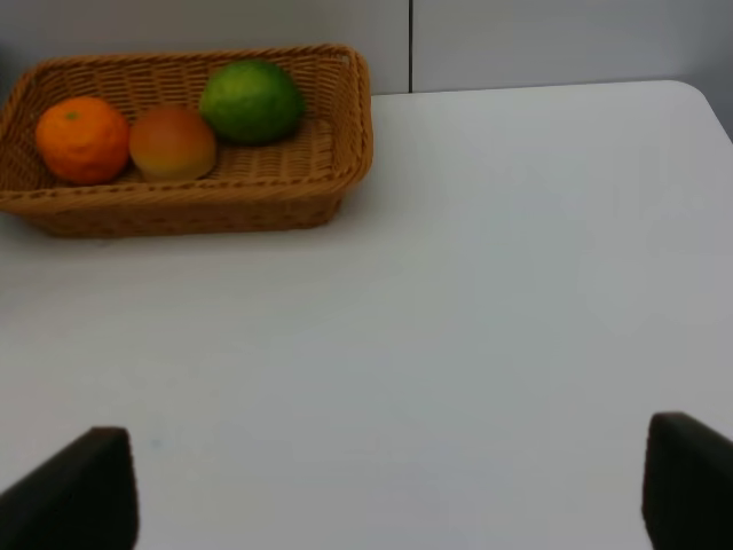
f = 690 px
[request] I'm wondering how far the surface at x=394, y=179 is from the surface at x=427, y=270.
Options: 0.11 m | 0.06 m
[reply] 0.11 m
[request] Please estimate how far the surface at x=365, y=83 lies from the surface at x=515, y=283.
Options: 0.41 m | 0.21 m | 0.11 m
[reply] 0.21 m
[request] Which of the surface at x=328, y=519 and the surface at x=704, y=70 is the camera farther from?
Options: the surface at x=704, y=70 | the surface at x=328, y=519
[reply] the surface at x=704, y=70
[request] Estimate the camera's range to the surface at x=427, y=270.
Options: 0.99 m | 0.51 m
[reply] 0.51 m
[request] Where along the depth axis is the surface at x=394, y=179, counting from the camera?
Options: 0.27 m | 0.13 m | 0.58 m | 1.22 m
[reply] 0.58 m
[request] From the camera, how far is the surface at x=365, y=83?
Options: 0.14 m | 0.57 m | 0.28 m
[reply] 0.57 m
